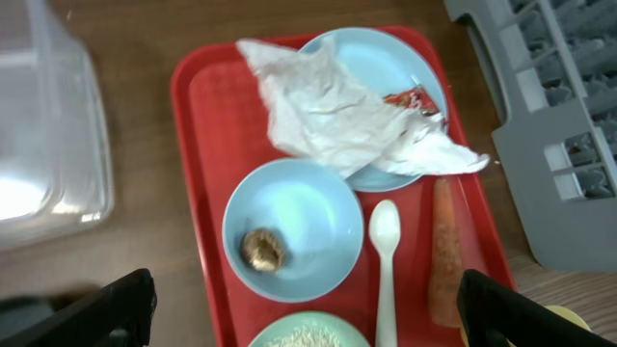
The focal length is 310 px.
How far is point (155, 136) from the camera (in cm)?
30.7
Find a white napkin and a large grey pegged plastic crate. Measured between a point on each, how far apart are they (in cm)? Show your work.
White napkin: at (335, 124), depth: about 29.7 cm
Large grey pegged plastic crate: at (545, 40), depth: about 30.4 cm
Difference across the image: about 22.4 cm
Depth difference = 30.4 - 29.7 = 0.7 cm
Total distance = sqrt(difference across the image^2 + depth difference^2) = sqrt(22.4^2 + 0.7^2) = 22.4 cm
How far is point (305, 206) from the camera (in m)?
0.31
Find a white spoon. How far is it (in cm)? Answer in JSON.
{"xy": [384, 225], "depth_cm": 31.6}
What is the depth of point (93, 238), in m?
0.28
